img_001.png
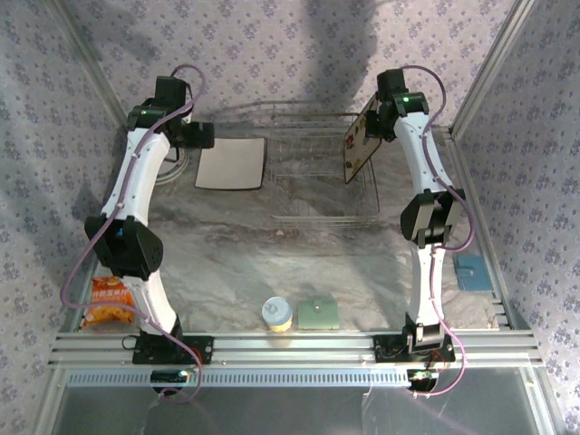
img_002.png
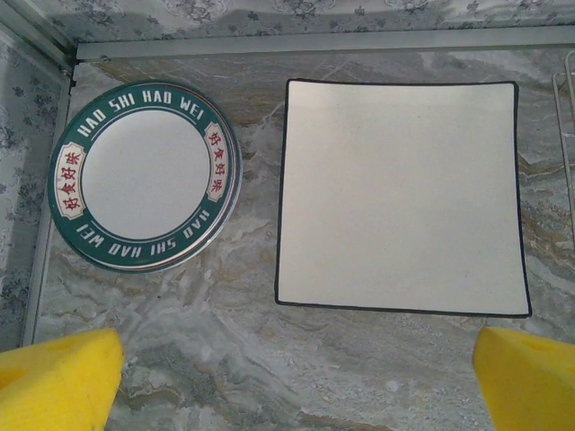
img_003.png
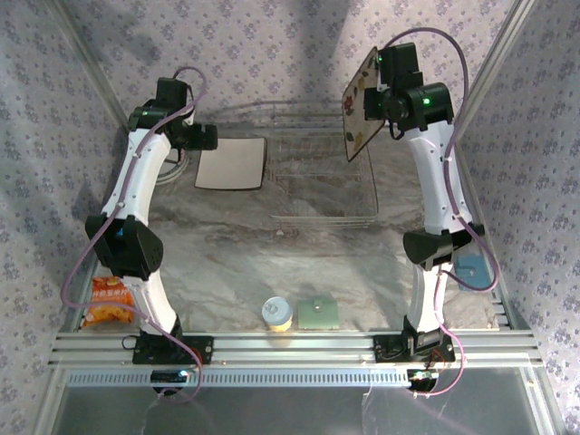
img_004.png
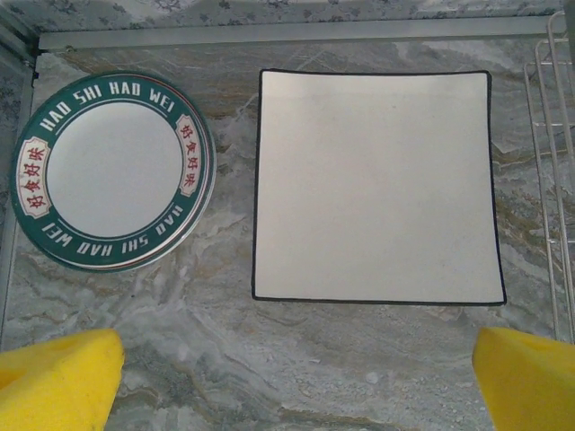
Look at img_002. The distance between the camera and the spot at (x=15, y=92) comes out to 39.9 cm.
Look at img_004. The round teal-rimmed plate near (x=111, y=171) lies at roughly 33.4 cm from the camera.
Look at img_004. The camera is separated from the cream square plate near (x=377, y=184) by 34.2 cm.
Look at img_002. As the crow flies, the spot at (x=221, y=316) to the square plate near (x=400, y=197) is 21.0 cm.
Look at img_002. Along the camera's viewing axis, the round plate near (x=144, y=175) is 34.9 cm out.
